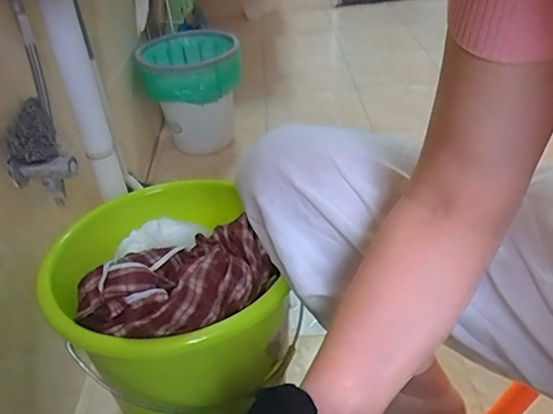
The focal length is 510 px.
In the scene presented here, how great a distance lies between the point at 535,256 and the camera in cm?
41.2

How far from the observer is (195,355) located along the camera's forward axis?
1.701 feet

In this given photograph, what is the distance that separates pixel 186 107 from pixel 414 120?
2.414 ft

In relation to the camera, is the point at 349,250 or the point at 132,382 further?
the point at 132,382

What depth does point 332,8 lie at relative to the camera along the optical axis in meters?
2.375

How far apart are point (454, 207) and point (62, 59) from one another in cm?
71.1

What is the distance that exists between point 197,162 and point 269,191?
934 mm

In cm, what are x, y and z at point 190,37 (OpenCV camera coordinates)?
(-23.5, -46.4, 139.1)

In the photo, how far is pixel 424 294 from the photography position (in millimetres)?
355

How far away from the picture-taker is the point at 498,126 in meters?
0.306

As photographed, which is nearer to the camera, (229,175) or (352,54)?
(229,175)

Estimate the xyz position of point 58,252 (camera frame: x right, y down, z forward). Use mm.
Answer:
(-276, 58, 645)

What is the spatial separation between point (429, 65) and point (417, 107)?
0.372m

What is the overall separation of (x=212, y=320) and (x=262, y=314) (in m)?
0.053

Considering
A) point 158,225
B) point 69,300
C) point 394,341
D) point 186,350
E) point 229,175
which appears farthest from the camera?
point 229,175

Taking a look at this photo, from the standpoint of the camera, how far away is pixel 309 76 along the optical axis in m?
1.757

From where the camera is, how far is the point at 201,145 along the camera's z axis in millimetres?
1304

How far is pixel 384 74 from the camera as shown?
181.7 cm

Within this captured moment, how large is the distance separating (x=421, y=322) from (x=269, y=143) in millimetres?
218

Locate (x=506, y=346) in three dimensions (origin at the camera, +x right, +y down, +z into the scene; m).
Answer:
(0.190, 0.116, 0.423)

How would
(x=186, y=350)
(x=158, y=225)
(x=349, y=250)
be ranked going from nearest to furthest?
1. (x=349, y=250)
2. (x=186, y=350)
3. (x=158, y=225)

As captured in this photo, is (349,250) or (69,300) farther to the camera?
(69,300)

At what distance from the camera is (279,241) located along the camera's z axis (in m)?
0.458
